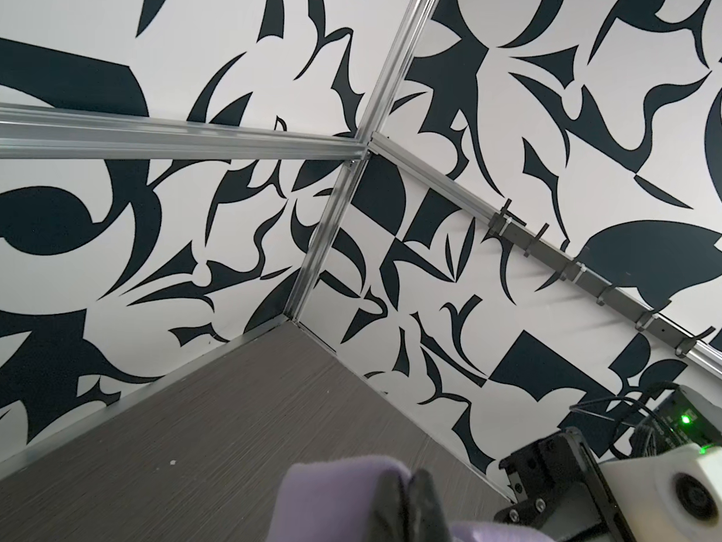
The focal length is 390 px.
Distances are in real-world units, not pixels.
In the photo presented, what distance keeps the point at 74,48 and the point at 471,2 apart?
0.62m

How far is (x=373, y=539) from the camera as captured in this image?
0.07 meters

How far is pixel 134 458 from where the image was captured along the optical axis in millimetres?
582

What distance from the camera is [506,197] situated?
73.0cm

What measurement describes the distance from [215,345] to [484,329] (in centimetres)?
54.9

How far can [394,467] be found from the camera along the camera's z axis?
9.1 cm

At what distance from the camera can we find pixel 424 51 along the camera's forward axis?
748mm

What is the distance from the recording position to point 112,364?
0.61 m

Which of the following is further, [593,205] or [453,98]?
[453,98]

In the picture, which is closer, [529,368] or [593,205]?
[593,205]

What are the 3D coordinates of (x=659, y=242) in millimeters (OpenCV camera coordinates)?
(516, -46, 628)

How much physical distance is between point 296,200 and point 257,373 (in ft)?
1.06

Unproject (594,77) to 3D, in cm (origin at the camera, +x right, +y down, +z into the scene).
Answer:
(39.5, -30.5, 62.6)

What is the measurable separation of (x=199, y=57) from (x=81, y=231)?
21.9 cm

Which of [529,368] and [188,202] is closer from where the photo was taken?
[188,202]

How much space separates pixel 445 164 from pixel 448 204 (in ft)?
0.25

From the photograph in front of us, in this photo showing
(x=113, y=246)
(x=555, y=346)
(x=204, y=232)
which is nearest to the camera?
(x=113, y=246)

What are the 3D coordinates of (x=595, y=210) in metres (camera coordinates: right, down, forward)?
(0.423, -0.102, 0.664)

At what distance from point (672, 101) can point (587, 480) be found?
63.6cm

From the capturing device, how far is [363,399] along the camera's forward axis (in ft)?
2.79

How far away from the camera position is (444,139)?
2.504 ft

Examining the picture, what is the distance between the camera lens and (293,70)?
579 millimetres

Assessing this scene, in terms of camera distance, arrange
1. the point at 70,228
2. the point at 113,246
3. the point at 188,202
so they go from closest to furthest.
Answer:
the point at 70,228 < the point at 113,246 < the point at 188,202
